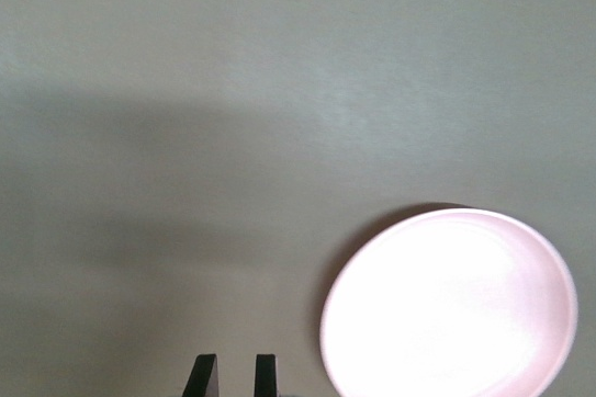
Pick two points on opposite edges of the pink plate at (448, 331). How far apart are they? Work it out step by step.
Actual span ≈ 19.2 cm
Edge pixels: (343, 269), (556, 373)
Span in pixels = √((556 - 343)² + (373 - 269)²) = 237 px
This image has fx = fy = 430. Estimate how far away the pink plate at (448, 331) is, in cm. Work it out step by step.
Distance from the camera = focal length · actual span / span in pixels = 430 · 19.2 / 237 = 34.8 cm
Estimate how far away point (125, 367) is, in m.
0.362
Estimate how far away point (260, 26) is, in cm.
29.6
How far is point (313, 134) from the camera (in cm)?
31.4
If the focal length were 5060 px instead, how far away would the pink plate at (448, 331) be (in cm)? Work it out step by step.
Distance from the camera = focal length · actual span / span in pixels = 5060 · 19.2 / 237 = 409.9 cm
